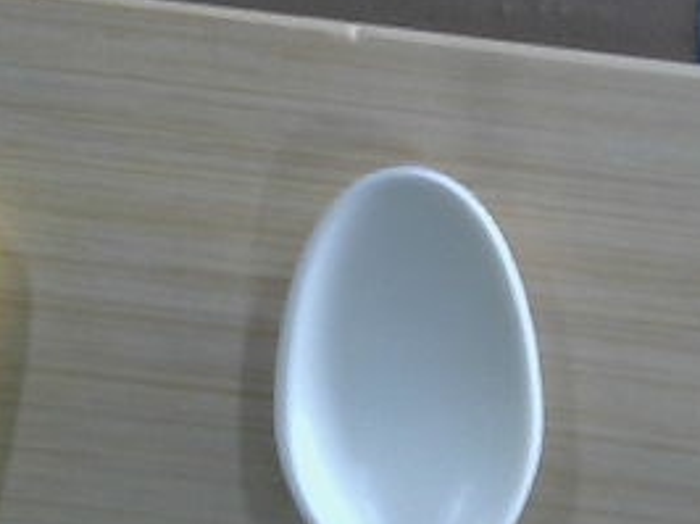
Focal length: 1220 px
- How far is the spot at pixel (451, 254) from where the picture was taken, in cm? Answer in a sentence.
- The z-distance from the camera to the spot at pixel (451, 254) is 16.0 cm.
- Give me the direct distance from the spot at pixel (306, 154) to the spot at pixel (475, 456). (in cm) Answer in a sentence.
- The distance from the spot at pixel (306, 154) to the spot at pixel (475, 456) is 4.6 cm.
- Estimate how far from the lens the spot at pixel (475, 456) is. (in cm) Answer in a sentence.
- The spot at pixel (475, 456) is at a depth of 15.8 cm.
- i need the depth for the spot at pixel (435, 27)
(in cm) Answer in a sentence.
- The depth of the spot at pixel (435, 27) is 17.3 cm.
